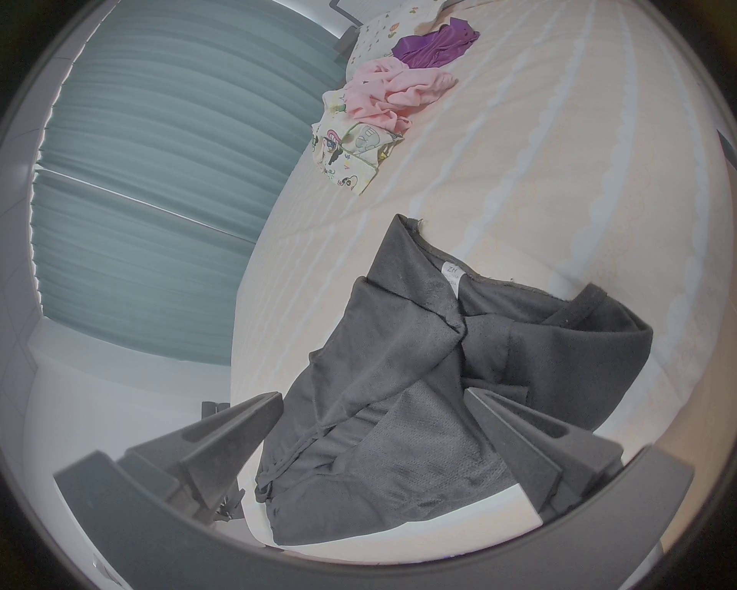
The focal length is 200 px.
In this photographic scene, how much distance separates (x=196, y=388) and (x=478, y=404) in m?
2.591

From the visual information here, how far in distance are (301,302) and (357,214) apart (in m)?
0.185

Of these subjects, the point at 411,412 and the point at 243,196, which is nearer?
the point at 411,412

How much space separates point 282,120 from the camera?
1.044 meters

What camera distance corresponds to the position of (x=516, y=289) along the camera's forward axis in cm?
10.9

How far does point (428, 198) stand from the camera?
193mm

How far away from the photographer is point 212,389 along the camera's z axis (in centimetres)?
170.8

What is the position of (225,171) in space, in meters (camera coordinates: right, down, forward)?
(-1.005, -0.872, 1.075)

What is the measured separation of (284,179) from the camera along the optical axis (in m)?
1.312

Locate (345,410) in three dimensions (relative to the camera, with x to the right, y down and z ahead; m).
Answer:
(-0.022, 0.112, 0.176)

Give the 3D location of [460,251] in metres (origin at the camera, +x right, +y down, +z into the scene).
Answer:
(0.076, -0.036, 0.154)

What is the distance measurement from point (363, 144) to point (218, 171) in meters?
1.446

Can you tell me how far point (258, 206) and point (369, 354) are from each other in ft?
5.285

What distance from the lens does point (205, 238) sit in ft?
4.137

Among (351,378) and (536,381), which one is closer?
(536,381)

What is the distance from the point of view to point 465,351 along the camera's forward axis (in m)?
0.117

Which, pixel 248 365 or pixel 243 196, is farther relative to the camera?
pixel 243 196

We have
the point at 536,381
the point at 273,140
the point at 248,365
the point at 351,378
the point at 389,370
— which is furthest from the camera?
the point at 273,140

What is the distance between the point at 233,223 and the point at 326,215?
4.591ft

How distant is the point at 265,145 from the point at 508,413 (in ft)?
5.592

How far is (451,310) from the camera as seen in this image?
0.442ft

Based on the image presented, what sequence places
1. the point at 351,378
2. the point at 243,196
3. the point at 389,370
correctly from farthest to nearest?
1. the point at 243,196
2. the point at 351,378
3. the point at 389,370

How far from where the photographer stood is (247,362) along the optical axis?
57.9cm
